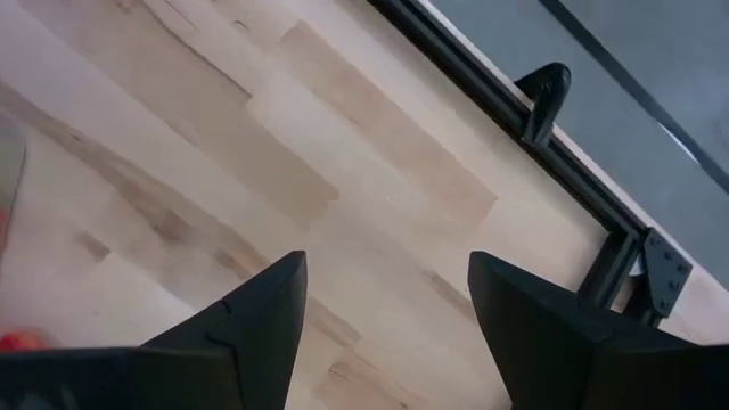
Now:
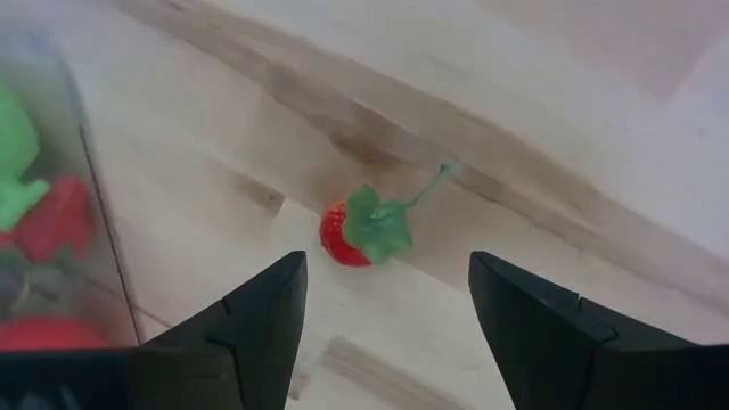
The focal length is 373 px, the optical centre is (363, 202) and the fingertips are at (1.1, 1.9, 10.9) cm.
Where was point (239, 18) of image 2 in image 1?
[115, 154]
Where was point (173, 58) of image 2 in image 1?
[64, 161]
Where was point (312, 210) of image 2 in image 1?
[128, 260]
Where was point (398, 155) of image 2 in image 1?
[185, 239]
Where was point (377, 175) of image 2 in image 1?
[170, 248]
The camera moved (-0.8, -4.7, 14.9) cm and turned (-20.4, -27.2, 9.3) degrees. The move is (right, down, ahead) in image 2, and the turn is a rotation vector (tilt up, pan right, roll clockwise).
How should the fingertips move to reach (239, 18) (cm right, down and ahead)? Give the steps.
Match in image 1: (115, 154)
Lens distortion: too large to triangulate
Depth by eye ≈ 13.0 cm
Right of the camera = (x - centre x) × depth / focal length = (239 - 363) × 13.0 / 373 = -4.3 cm
Down from the camera = (y - centre y) × depth / focal length = (18 - 202) × 13.0 / 373 = -6.4 cm
From the fingertips = (right, down, depth) - fingertips = (-4.3, -6.4, 13.0) - (1.1, 1.9, 10.9) = (-5.4, -8.3, 2.1) cm
If I closed now, would that point be between the fingertips? no
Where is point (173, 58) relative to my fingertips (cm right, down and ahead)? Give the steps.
Match in image 1: (64, 161)
Lens distortion: small
With the camera's turn undone = (64, 161) rotated by (20.4, 27.2, -9.3) degrees = (264, 70)
Shift in x = 264 - 173 = 91 px
Pixels from centre = 264 - 363 = -99 px
Depth = (focal length × move right - pixels from centre × move ahead) / shift = (373 × (-0.8) - (-99) × 14.9) / 91 = (-298.4 - (-1475.1)) / 91 = 1176.7 / 91 = 12.9 cm
Right of the camera = (x - centre x) × depth / focal length = (173 - 363) × 12.9 / 373 = -6.6 cm
Down from the camera = (y - centre y) × depth / focal length = (58 - 202) × 12.9 / 373 = -5.0 cm
From the fingertips = (right, down, depth) - fingertips = (-6.6, -5.0, 12.9) - (1.1, 1.9, 10.9) = (-7.7, -6.9, 2.0) cm
If I closed now, would that point be between the fingertips? no
